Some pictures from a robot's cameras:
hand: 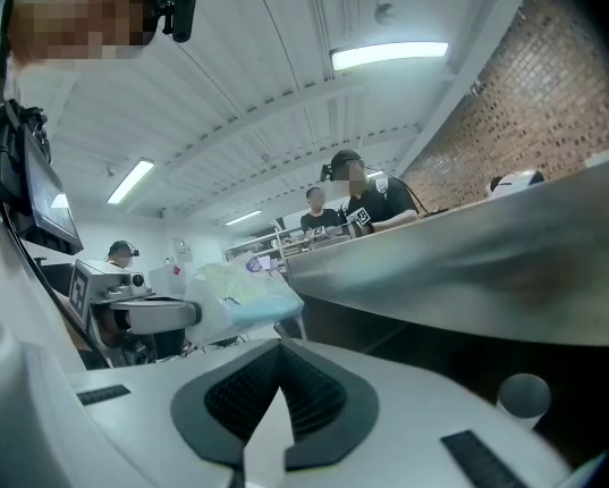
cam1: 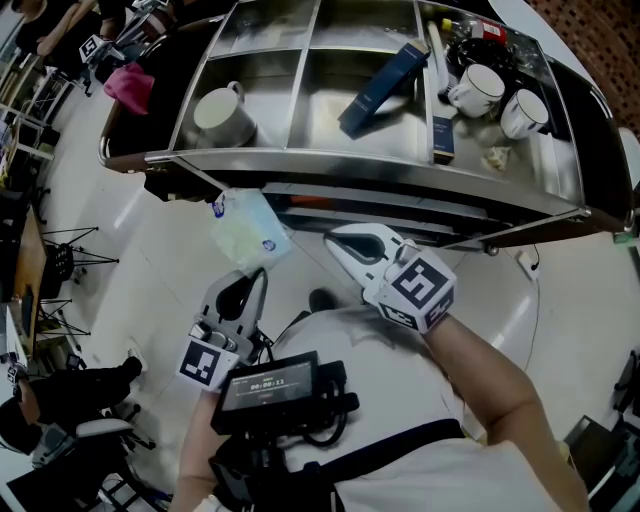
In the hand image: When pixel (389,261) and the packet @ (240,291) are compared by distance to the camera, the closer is pixel (389,261).
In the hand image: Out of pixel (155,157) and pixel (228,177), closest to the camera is pixel (155,157).
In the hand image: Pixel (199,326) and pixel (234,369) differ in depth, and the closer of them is pixel (234,369).
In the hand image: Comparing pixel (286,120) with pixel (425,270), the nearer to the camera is pixel (425,270).
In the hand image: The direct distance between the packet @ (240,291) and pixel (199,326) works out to 61 millimetres.
